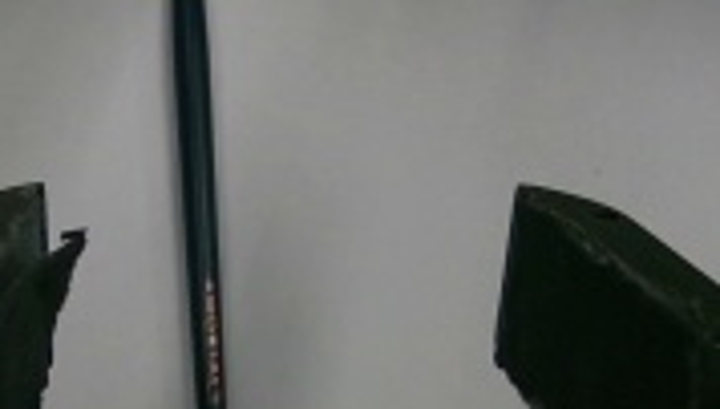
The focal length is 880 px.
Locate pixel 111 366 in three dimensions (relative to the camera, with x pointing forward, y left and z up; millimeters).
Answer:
(163, 48, -31)

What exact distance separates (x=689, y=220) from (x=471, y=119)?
0.051 metres

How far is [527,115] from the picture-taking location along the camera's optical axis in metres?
0.207

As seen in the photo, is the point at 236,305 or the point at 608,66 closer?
the point at 236,305

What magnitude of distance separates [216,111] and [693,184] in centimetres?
10.7

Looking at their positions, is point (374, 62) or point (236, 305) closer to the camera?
point (236, 305)

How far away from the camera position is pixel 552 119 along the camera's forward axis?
0.682ft

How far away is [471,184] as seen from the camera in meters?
0.197

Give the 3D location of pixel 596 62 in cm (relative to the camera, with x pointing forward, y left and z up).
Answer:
(21.7, -5.4, 3.3)

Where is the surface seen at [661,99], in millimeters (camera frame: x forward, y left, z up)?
(217, -68, 24)

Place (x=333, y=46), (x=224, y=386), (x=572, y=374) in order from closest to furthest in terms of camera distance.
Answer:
1. (x=572, y=374)
2. (x=224, y=386)
3. (x=333, y=46)

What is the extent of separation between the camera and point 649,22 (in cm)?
22.5

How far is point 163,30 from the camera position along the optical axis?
0.195 meters

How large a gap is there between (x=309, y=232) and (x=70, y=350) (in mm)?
54

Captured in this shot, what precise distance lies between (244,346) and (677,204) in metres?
0.101

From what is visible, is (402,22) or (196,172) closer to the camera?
(196,172)

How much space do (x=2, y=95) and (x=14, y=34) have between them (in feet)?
0.052

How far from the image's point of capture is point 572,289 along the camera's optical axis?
94mm

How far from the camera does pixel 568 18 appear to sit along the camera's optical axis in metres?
0.220

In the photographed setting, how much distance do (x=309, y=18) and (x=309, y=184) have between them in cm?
4.2

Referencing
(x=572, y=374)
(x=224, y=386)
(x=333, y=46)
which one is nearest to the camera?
(x=572, y=374)

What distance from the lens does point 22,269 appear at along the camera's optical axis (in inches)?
3.28

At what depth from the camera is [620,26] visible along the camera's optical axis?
0.732ft
